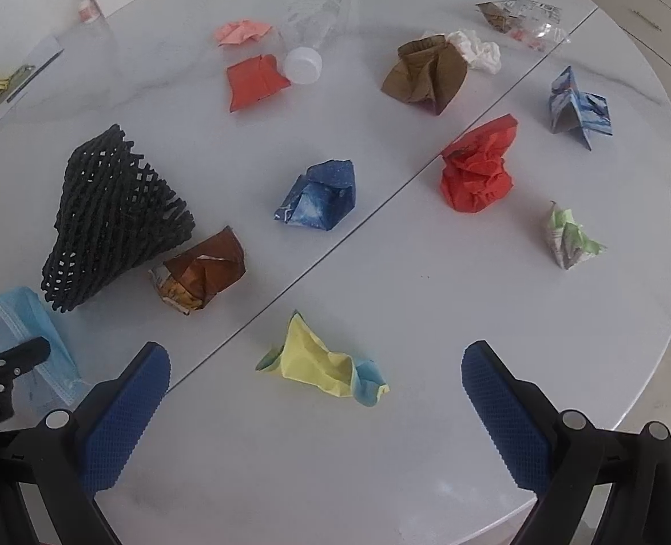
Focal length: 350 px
Does the yellow paper wad at pixel [322, 365] lie farther from the camera than pixel [590, 98]?
Answer: no
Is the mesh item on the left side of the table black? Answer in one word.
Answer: Yes
In this picture, how far from the camera is pixel [569, 247]? No need to be exact.
Answer: 7 inches, roughly.
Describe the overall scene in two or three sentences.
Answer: A pale tabletop with a thin seam running across it is scattered with crumpled papers and wrappers in several colours. A piece of black mesh and a light blue item resembling a face mask lie on the left, and a clear bottle with a white cap is near the top. Two dark gripper fingers with blue textured pads reach in from the bottom of the view.
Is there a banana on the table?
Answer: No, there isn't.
